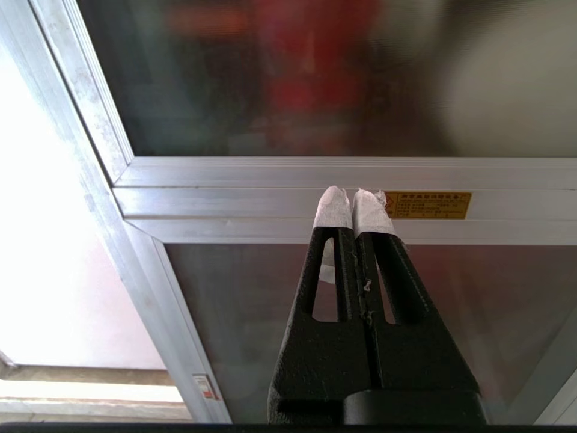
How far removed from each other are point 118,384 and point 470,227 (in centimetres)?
106.1

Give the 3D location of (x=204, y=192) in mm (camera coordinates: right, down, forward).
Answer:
(-84, -25, 403)

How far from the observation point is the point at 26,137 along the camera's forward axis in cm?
64.6

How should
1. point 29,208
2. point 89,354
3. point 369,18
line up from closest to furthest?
point 369,18 < point 29,208 < point 89,354

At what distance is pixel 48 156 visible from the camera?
26.15 inches

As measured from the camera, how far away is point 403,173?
1.203 feet

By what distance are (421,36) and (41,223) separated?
750 millimetres

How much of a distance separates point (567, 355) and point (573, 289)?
0.154 m

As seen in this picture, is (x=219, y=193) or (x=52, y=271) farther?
(x=52, y=271)

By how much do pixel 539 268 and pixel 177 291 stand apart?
436 millimetres

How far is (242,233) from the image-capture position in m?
0.432

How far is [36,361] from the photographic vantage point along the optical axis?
3.667 feet

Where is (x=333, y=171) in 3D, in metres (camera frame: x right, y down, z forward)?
(0.044, -0.043, 0.373)

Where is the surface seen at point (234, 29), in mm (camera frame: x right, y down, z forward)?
(-41, -144, 306)

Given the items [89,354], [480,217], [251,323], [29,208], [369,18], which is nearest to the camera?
[369,18]

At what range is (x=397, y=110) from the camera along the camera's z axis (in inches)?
13.12

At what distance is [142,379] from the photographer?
3.594 ft

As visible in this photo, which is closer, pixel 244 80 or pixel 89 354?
pixel 244 80

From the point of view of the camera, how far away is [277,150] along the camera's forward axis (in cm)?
36.8

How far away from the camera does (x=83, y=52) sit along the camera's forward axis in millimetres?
324

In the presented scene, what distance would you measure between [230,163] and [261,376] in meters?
0.396

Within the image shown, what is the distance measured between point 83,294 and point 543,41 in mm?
941

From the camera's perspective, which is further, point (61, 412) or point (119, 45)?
point (61, 412)
